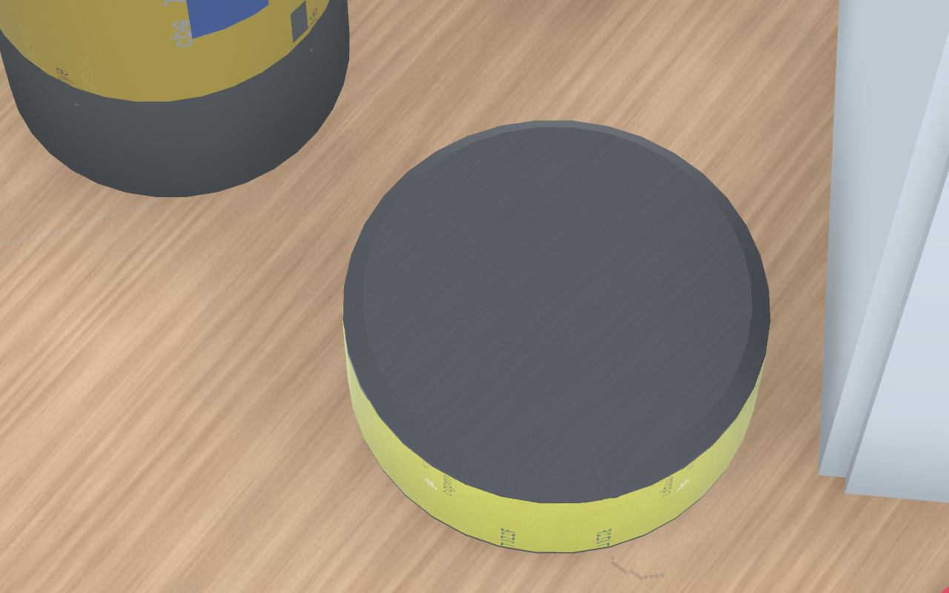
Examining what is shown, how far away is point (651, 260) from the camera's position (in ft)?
1.777

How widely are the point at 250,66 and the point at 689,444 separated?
117 mm

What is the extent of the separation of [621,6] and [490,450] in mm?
132

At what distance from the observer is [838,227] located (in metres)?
0.562

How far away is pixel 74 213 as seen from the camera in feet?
1.922

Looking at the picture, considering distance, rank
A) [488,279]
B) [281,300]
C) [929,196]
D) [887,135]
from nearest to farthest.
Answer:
1. [929,196]
2. [887,135]
3. [488,279]
4. [281,300]

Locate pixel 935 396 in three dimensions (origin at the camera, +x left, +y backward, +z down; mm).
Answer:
(-87, -513, 19)

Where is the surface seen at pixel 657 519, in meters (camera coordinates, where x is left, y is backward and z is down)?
(-0.036, -0.544, 0.044)

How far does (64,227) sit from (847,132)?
0.549 ft

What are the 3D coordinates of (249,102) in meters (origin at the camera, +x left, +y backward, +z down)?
(0.046, -0.563, -0.040)

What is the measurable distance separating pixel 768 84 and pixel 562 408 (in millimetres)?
112

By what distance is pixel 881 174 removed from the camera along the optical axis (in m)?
0.488

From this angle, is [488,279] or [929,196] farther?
[488,279]

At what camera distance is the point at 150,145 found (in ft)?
1.864

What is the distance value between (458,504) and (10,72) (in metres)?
0.137

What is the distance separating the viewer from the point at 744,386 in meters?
0.532

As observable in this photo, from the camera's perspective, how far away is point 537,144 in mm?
554

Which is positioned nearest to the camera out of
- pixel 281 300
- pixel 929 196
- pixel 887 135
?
pixel 929 196

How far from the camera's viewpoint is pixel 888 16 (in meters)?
0.500

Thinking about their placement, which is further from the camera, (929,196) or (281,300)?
(281,300)

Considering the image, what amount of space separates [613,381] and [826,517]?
0.192 feet

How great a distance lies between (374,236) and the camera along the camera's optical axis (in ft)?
1.785

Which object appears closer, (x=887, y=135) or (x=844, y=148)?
(x=887, y=135)
